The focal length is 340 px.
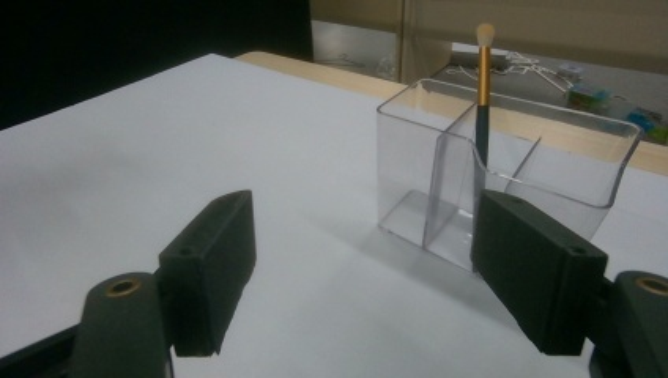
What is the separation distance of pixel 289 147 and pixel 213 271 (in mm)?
305

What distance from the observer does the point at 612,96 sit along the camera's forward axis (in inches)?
63.89

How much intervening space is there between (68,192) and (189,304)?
34.4 cm

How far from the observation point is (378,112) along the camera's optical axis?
212mm

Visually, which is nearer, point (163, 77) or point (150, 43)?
point (163, 77)

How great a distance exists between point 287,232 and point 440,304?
0.407 feet

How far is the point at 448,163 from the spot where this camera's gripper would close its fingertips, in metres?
0.10

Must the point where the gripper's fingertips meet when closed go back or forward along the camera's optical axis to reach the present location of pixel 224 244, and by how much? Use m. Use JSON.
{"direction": "back", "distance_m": 0.036}

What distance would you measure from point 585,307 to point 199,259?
0.08 meters

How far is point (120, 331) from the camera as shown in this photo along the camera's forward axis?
0.05m

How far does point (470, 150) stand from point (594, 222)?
67mm

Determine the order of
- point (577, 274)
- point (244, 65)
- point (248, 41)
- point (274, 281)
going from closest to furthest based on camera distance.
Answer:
1. point (577, 274)
2. point (274, 281)
3. point (244, 65)
4. point (248, 41)

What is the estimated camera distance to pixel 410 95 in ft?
0.79

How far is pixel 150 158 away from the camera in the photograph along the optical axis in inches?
14.40

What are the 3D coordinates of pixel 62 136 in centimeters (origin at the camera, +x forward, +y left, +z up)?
(41.4, 33.1, 6.4)

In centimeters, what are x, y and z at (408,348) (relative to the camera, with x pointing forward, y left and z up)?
(19.5, -4.3, -9.1)

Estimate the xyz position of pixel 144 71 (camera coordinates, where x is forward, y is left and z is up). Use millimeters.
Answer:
(1110, 619, 383)

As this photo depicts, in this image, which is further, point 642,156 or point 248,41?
point 248,41

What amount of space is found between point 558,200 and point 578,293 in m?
0.12

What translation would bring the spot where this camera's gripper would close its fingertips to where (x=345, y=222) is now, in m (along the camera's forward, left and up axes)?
(0.163, -0.001, -0.021)

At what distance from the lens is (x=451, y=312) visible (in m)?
0.21

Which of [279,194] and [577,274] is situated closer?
[577,274]

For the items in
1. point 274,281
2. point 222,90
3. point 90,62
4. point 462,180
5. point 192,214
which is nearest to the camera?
point 462,180

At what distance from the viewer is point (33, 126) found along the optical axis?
0.44 m

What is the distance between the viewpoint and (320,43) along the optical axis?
248.2 cm

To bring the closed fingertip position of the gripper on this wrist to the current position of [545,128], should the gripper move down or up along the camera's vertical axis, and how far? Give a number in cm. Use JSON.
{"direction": "up", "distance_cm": 4.3}

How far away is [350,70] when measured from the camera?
2103 millimetres
